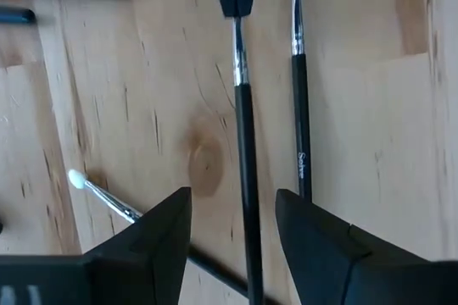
If the camera image were flipped horizontally, on which side of the silver ferrule located at (116, 204) would the black-handled brush located at (298, 30) appear, left or right?
Answer:
left
If this photo were rotated 360 degrees, which side would the silver ferrule located at (116, 204) be on, left or right?
Answer:
left
If the robot turns its camera a little to the right, does the black-handled brush located at (298, 30) move toward the middle of the view?
Answer:
yes
